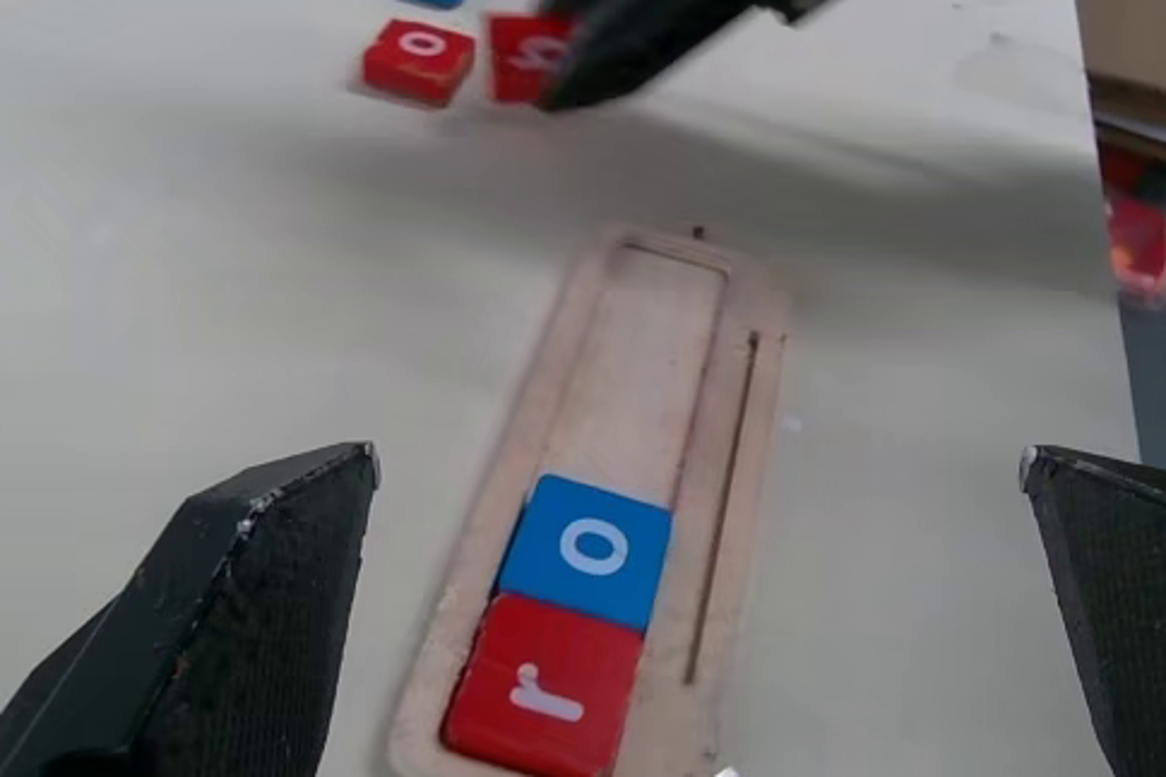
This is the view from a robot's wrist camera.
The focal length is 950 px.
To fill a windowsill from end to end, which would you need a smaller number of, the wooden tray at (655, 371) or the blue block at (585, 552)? the wooden tray
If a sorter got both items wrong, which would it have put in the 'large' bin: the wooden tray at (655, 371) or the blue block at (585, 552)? the blue block
